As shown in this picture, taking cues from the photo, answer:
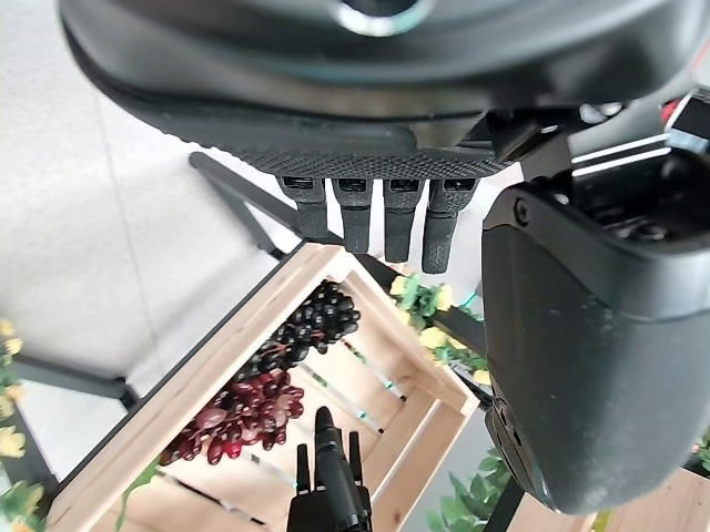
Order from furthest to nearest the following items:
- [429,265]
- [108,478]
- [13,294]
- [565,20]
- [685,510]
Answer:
[13,294] > [108,478] > [685,510] > [429,265] > [565,20]

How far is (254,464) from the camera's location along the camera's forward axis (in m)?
0.471

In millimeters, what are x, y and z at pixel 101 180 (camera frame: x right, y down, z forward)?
(-412, -146, 513)

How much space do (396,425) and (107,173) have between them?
62.9cm

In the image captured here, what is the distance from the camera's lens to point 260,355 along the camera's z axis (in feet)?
1.375

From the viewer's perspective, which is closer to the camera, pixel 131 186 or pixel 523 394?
pixel 523 394

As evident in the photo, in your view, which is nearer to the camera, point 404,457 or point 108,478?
point 108,478

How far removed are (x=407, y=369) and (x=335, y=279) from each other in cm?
29.3

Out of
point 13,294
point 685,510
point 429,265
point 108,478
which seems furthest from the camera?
point 13,294

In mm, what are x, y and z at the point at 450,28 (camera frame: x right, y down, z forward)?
(9, -29, 40)

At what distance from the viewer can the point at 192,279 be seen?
2.389 feet

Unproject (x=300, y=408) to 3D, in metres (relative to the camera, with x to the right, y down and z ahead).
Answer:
(-0.097, 0.175, 0.448)

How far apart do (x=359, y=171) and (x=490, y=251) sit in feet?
0.123

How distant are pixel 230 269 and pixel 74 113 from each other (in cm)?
40.3

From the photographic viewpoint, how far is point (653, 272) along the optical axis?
0.046 meters

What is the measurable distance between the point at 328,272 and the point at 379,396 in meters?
0.301

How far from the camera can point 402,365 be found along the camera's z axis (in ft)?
1.977

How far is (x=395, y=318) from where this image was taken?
44.7 centimetres

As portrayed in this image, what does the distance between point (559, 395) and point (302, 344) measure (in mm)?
398

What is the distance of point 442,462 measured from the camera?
0.544 meters

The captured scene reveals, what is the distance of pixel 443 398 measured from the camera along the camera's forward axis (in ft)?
1.973

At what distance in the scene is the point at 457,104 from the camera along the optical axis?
0.163ft

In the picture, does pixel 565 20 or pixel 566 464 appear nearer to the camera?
pixel 565 20
